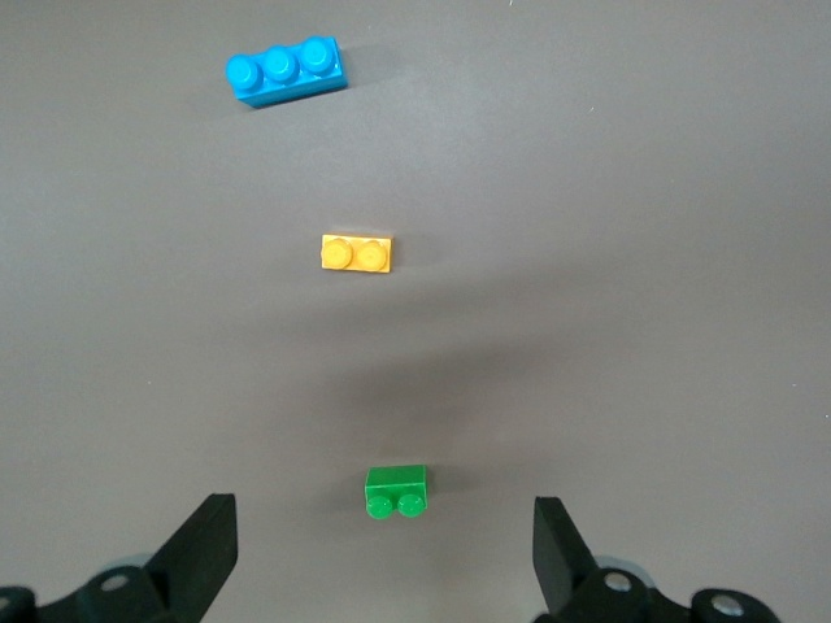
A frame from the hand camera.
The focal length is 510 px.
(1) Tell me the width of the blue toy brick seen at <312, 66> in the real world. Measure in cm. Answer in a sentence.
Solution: The estimated width of the blue toy brick seen at <312, 66> is 4.8cm.
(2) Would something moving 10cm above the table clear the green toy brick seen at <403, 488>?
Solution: Yes.
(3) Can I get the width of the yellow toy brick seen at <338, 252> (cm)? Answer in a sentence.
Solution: Measured across, the yellow toy brick seen at <338, 252> comes to 3.0cm.
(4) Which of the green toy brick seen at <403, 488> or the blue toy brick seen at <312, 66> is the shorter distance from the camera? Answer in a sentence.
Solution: In this photo, of the green toy brick seen at <403, 488> and the blue toy brick seen at <312, 66>, the one closer to the camera is the blue toy brick.
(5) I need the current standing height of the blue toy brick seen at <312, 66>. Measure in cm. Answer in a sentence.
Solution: In this pose, the height of the blue toy brick seen at <312, 66> is 5.5cm.
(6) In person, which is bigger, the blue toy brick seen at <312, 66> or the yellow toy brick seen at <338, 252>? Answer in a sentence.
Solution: Looking at the blue toy brick seen at <312, 66> and the yellow toy brick seen at <338, 252>, the one that is larger in reality is the blue toy brick.
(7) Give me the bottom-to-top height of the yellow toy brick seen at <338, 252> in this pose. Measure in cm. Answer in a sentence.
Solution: The yellow toy brick seen at <338, 252> stands 4.3cm high.
